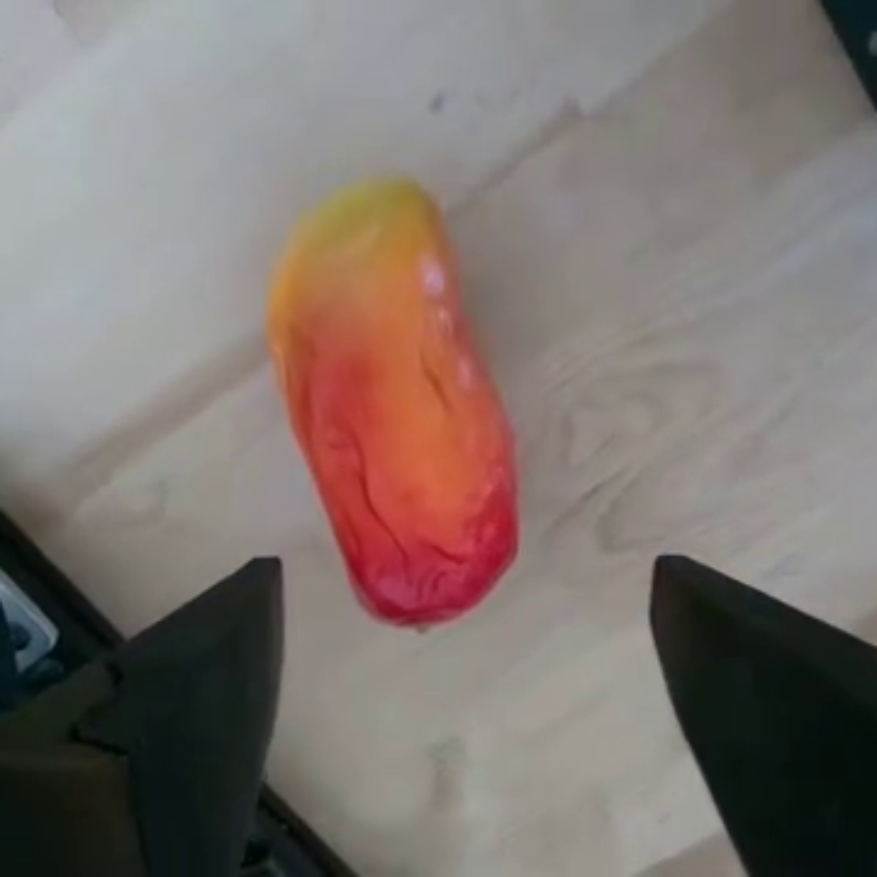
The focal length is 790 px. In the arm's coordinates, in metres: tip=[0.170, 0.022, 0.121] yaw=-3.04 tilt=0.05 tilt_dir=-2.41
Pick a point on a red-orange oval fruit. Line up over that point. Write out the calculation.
Red-orange oval fruit: pixel (388, 388)
Where the gripper would land: (421, 415)
Offset right in the picture ≈ -0.008 m
Offset up in the picture ≈ 0.007 m
Picture right, in the arm's axes = (cos(yaw), sin(yaw)) = (cos(-3.04), sin(-3.04)) = (-0.995, -0.101)
Picture up, in the arm's axes = (-sin(yaw), cos(yaw)) = (0.101, -0.995)
Move = offset right × picture right + offset up × picture up = -0.008 × (-0.995, -0.101) + 0.007 × (0.101, -0.995) = (0.009, -0.006) m
Target = tip + move = (0.170, 0.022) + (0.009, -0.006) = (0.179, 0.016) m
Length of the move = √(0.009² + (-0.006)²) = 0.011 m
Lined up before moving (within 0.02 m)? 0.011 < 0.02, so yes
